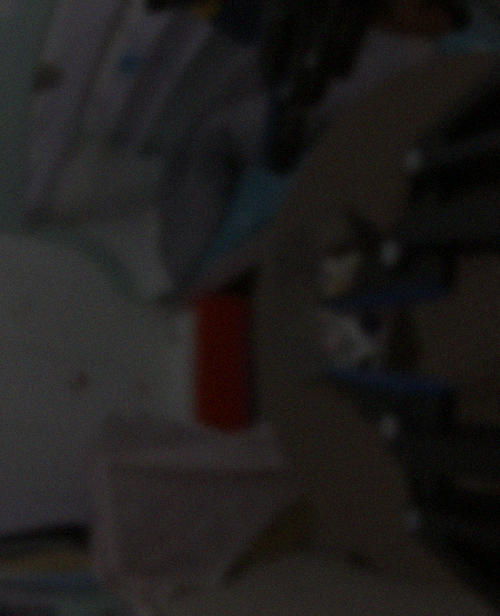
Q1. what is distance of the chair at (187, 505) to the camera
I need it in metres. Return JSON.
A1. {"answer_m": 0.786}

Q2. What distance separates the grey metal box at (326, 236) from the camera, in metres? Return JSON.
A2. {"answer_m": 0.296}

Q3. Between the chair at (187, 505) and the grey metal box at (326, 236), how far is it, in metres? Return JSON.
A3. {"answer_m": 0.871}

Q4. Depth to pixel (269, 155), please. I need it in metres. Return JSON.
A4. {"answer_m": 0.157}

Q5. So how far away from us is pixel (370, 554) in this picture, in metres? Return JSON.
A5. {"answer_m": 0.204}

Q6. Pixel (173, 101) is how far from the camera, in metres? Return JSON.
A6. {"answer_m": 1.605}

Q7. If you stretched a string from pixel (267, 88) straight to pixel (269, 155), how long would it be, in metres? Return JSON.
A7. {"answer_m": 0.061}

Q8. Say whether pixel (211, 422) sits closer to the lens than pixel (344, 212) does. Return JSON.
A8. {"answer": false}

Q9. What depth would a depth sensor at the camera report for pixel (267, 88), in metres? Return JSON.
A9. {"answer_m": 0.166}

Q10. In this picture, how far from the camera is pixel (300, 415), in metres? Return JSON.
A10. {"answer_m": 0.333}

